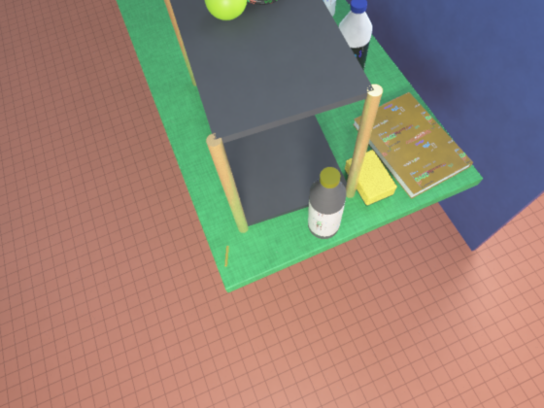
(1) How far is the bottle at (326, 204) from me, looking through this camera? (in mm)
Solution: 650 mm
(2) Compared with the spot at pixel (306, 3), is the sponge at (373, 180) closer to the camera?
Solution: No
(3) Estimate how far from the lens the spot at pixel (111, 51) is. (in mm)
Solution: 2148 mm
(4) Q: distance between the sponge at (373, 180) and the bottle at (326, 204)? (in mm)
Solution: 175 mm
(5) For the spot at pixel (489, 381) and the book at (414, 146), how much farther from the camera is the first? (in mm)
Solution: 561 mm
